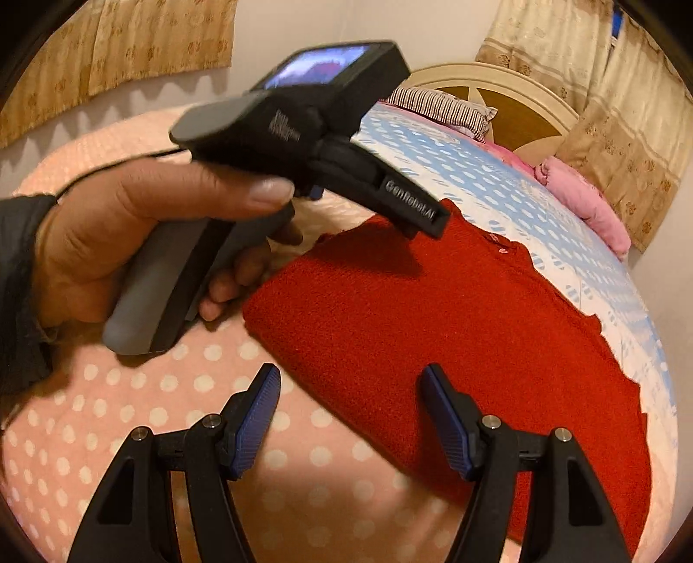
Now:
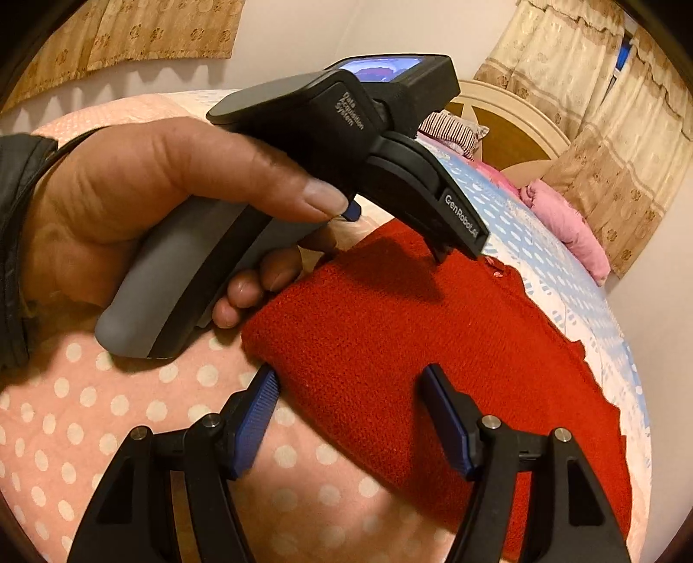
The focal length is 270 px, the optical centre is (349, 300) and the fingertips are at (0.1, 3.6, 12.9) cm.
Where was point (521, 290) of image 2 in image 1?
[528, 266]
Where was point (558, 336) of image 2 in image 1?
[571, 311]
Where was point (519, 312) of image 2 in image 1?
[527, 288]
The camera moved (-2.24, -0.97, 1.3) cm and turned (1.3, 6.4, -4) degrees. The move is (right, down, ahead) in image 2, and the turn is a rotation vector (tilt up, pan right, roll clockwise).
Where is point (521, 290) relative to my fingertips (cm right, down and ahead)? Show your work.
Match in image 1: (528, 266)
Lens distortion: too large to triangulate
Depth by eye ≈ 27.3 cm
Right of the camera ≈ 20.4 cm
Down from the camera ≈ -1.2 cm
From the fingertips = (right, down, depth) - fingertips = (20.4, -1.2, 27.3) - (0.1, 3.6, 12.9) = (20.3, -4.8, 14.4) cm
Is that point where the fingertips would close? no
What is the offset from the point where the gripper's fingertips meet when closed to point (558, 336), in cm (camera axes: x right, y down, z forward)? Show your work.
Match in image 1: (571, 311)
Lens distortion: large, but it has little effect on this depth
Without the rotation = (571, 311) rotated by (-1.3, -6.4, 4) degrees = (523, 329)
Parallax in x = 523 - 558 = -35 px
Pixels from centre = 523 - 349 = 174 px
Depth = (focal length · move right - pixels from centre · move ahead) / parallax = (270 · (-2.24) - 174 · 1.3) / (-35) = (-604.8 - 226.2) / (-35) = -831 / (-35) = 23.7 cm
Right of the camera ≈ 23.9 cm
Down from the camera ≈ 4.1 cm
From the fingertips = (right, down, depth) - fingertips = (23.9, 4.1, 23.7) - (0.1, 3.6, 12.9) = (23.8, 0.5, 10.8) cm
Is that point where the fingertips would close? no
